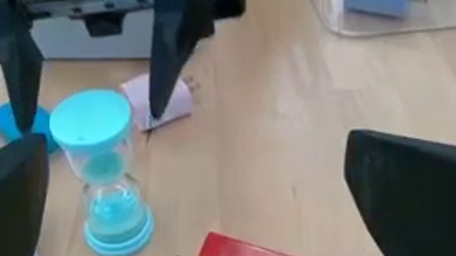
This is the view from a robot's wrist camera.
1. Set the gripper width for the round cap located at (x=91, y=114): how wide is it, in cm?
4.3 centimetres
